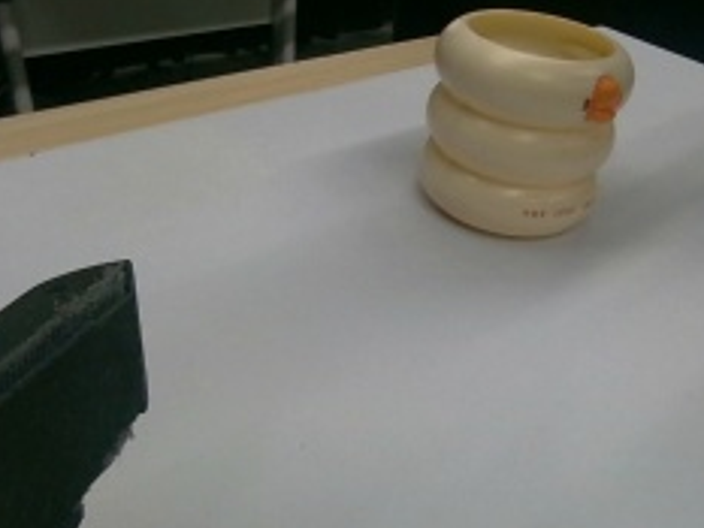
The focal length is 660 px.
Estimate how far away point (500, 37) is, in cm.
36.6
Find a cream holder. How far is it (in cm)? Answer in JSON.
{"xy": [530, 92], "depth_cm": 30.2}
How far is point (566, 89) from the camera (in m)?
0.30
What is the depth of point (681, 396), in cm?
27.0
